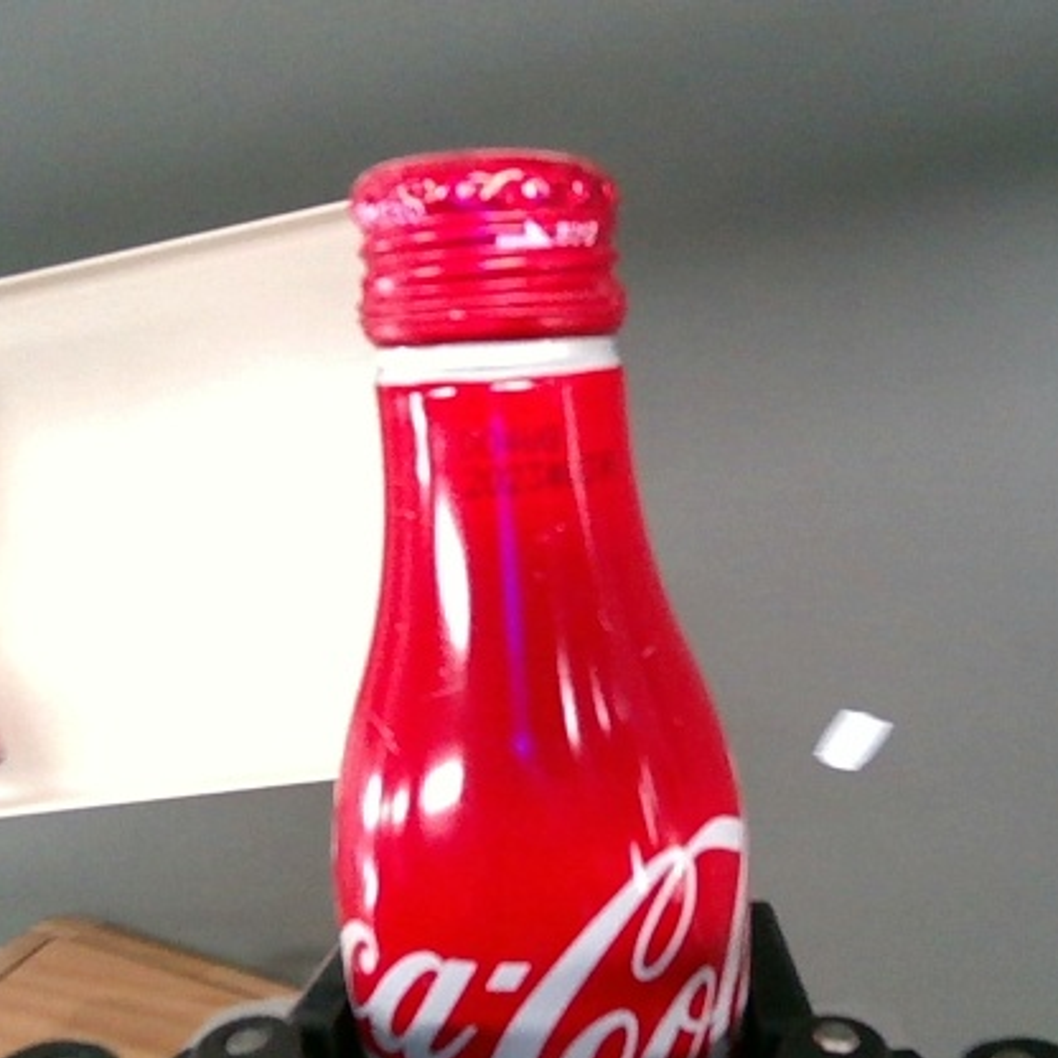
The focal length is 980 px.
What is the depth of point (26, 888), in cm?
54.4
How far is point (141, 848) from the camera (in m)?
0.53
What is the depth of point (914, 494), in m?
0.43
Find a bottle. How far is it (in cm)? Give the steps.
Position in the image: (542, 888)
Edge pixels: (362, 685), (703, 685)
Span in pixels = 703 − 362 = 341 px
Real span ≈ 3.6 cm
Distance = focal length × real span / span in pixels = 980 × 3.6 / 341 = 10.3 cm
